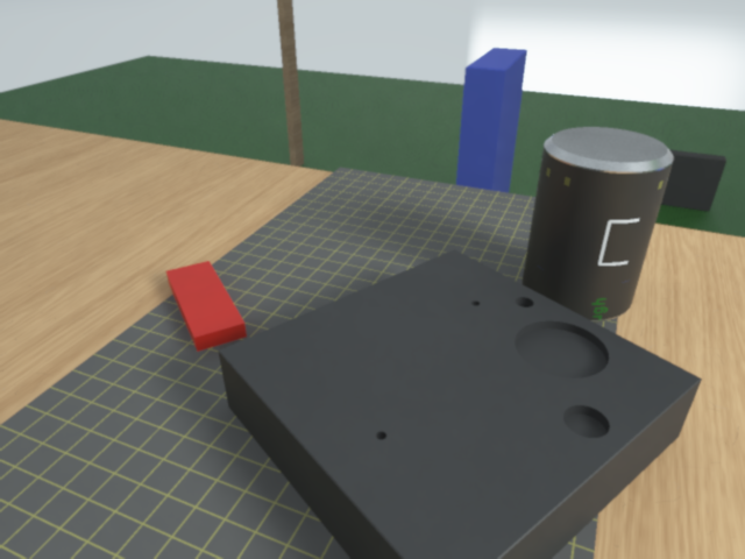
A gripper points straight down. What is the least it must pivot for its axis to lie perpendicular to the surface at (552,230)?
Roughly 90°.
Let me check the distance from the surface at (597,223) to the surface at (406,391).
Roughly 160 mm.
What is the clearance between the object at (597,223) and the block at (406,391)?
Roughly 34 mm.
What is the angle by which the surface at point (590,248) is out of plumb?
Roughly 0°.
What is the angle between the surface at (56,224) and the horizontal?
Roughly 0°.
